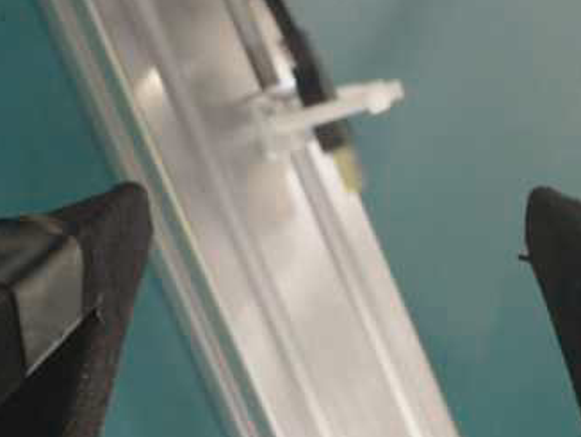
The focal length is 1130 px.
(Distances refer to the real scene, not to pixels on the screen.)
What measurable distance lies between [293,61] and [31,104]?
0.075 meters

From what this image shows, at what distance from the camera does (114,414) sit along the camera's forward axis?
1.076ft

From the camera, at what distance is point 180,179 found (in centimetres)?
31.8

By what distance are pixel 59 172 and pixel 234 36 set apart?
2.50 inches

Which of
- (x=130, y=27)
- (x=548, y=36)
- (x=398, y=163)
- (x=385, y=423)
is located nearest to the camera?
(x=130, y=27)

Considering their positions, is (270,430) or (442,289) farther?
(442,289)

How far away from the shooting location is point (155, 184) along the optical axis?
1.045 feet

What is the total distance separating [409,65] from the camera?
40.1cm

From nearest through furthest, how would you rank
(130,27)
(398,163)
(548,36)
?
1. (130,27)
2. (398,163)
3. (548,36)

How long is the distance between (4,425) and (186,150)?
0.623 ft

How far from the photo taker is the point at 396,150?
0.393 m

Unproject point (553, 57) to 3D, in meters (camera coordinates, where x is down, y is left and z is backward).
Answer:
(-0.063, -0.104, -0.441)

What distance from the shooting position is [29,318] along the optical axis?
11.7 cm

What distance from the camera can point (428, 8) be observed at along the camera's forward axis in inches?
16.12

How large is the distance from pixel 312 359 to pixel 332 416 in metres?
0.018

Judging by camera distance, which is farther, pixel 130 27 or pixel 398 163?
pixel 398 163

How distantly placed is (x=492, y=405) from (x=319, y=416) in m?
0.090

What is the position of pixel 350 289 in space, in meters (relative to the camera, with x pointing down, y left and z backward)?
(0.022, -0.018, -0.348)

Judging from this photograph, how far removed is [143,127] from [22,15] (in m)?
0.050

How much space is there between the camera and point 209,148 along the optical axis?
0.324 metres

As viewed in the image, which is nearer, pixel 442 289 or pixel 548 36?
pixel 442 289

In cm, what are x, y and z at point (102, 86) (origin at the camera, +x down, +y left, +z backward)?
(-3.7, 5.2, -31.9)

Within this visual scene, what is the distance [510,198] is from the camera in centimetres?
42.0
